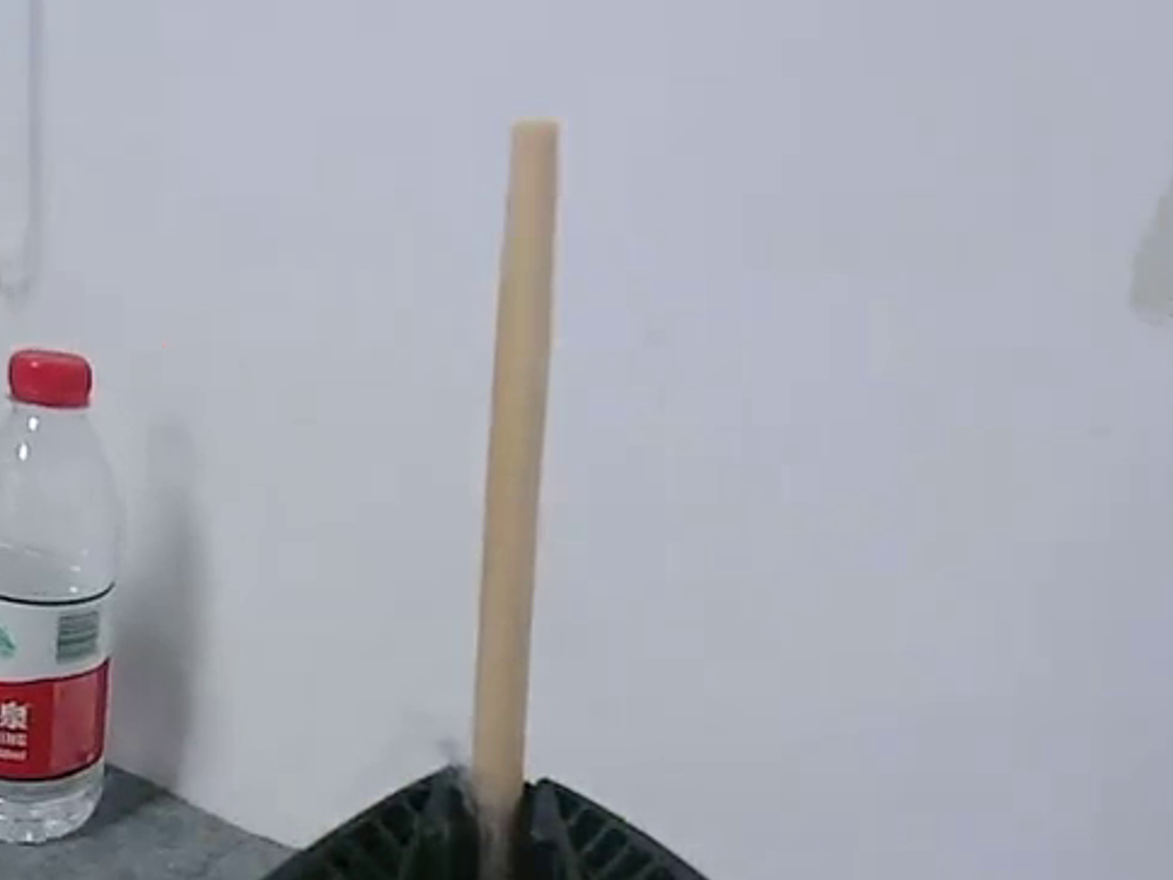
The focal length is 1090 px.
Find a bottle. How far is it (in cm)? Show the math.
Pixel: (27, 608)
Opposite edges: (32, 843), (43, 352)
Size in pixels = √((43 - 32)² + (843 - 352)²) = 491 px
True size ≈ 22.4 cm
Distance = focal length · true size / size in pixels = 1090 · 22.4 / 491 = 49.7 cm
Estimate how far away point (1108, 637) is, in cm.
38.4
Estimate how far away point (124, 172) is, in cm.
50.4
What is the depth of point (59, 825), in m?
0.514
